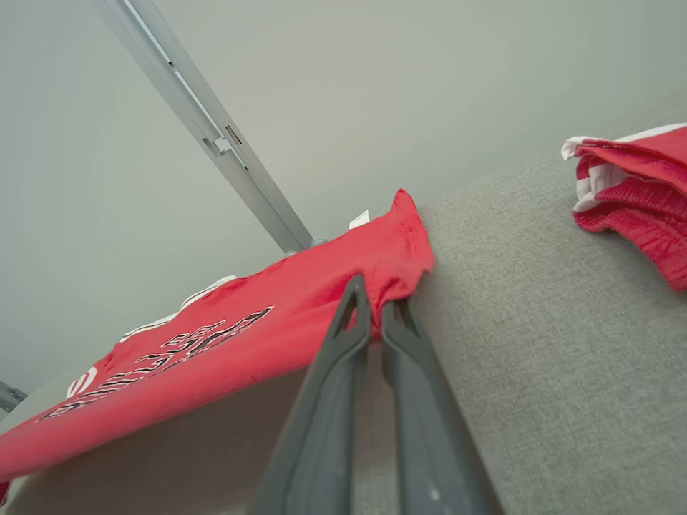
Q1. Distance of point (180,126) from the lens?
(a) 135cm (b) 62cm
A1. (b) 62cm

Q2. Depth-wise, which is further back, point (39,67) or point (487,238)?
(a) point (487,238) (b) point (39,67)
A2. (b) point (39,67)

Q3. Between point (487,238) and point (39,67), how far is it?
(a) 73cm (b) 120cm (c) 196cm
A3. (a) 73cm

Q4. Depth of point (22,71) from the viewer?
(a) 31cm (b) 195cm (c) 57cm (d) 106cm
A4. (c) 57cm

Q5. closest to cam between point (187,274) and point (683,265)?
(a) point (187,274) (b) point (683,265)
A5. (b) point (683,265)

